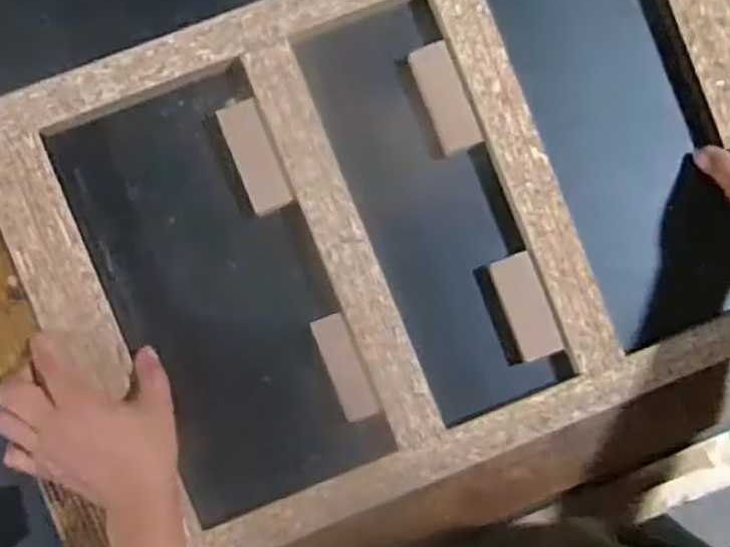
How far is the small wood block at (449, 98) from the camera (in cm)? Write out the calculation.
Endpoints: (424, 46), (465, 151)
Actual span ≈ 8.4 cm
Span in pixels = sqrt((465 - 424)^2 + (151 - 46)^2) = 113 px
Focal length ≈ 750 px
Depth = focal length * actual span / span in pixels = 750 * 8.4 / 113 = 55.8 cm
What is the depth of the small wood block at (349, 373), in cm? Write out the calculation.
Endpoints: (326, 316), (366, 419)
Actual span ≈ 8.3 cm
Span in pixels = sqrt((366 - 326)^2 + (419 - 316)^2) = 110 px
Depth = focal length * actual span / span in pixels = 750 * 8.3 / 110 = 56.6 cm
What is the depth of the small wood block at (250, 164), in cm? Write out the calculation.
Endpoints: (231, 103), (275, 211)
Actual span ≈ 8.6 cm
Span in pixels = sqrt((275 - 231)^2 + (211 - 103)^2) = 117 px
Depth = focal length * actual span / span in pixels = 750 * 8.6 / 117 = 55.1 cm
